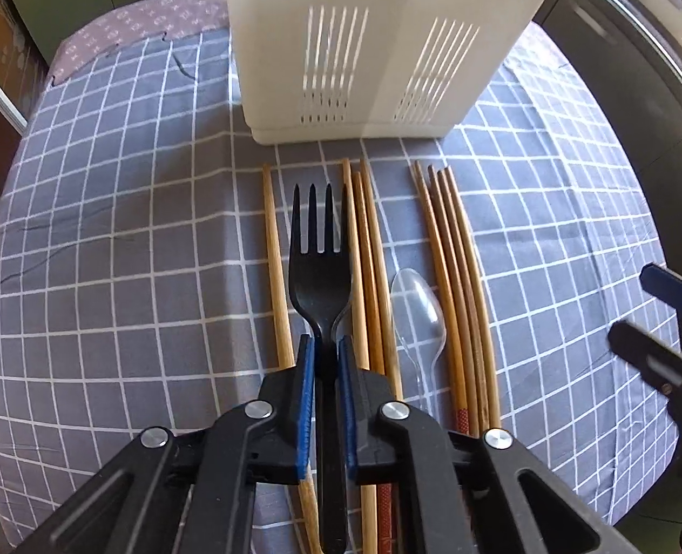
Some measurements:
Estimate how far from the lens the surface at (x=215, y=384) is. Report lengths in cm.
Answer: 14.9 cm
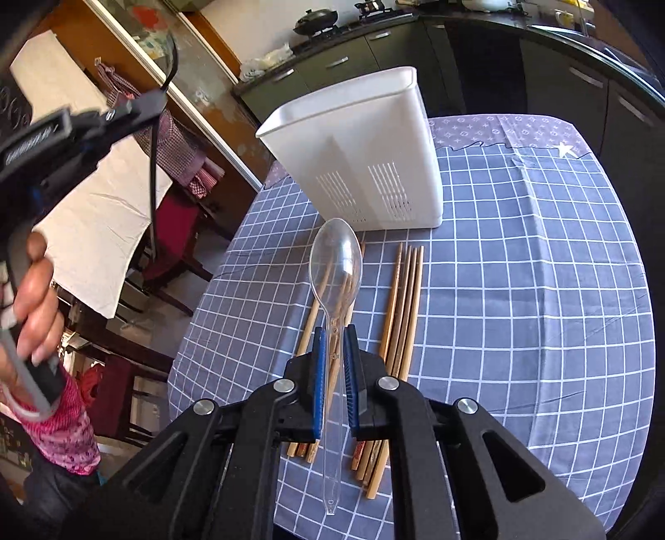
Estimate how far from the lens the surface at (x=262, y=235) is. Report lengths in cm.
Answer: 39.5 cm
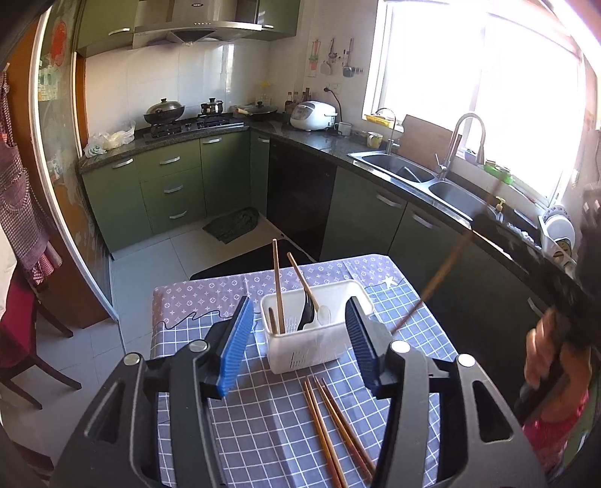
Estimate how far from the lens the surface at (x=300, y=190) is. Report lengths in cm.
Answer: 138.6 cm
